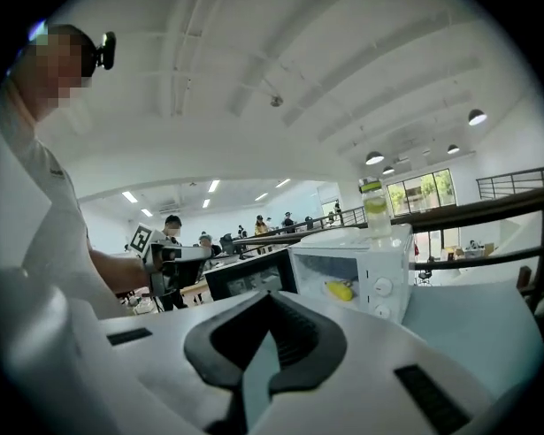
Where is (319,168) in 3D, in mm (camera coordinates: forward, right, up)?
(3757, 1421, 1471)

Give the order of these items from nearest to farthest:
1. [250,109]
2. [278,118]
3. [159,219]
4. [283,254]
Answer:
[283,254] < [250,109] < [278,118] < [159,219]

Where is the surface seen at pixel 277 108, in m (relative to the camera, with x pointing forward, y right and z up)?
(2.558, 0.119, 2.469)

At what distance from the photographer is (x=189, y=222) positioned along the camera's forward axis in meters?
5.79

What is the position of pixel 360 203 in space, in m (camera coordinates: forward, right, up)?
(5.370, 3.963, 0.637)

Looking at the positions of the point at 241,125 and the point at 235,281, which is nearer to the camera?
the point at 235,281

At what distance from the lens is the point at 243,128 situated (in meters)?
2.59

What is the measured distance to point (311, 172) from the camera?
3.53 meters

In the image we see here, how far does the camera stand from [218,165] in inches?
88.73

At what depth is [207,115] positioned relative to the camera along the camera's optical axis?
2.18 meters

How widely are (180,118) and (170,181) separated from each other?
48.56 inches

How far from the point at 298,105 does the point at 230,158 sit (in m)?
2.03

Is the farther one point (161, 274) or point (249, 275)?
point (249, 275)

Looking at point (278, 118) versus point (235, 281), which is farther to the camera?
point (278, 118)

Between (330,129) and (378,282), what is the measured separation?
14.610ft

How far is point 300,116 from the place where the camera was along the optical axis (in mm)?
2817

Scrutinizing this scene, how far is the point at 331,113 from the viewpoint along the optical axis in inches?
112.67

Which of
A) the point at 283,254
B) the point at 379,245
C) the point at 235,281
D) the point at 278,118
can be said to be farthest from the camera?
the point at 278,118

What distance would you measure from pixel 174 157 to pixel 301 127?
3173 millimetres

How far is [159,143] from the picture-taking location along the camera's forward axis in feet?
5.69

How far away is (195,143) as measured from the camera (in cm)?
206.0

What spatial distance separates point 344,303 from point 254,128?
3.38 meters

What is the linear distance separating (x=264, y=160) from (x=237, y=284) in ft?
9.03
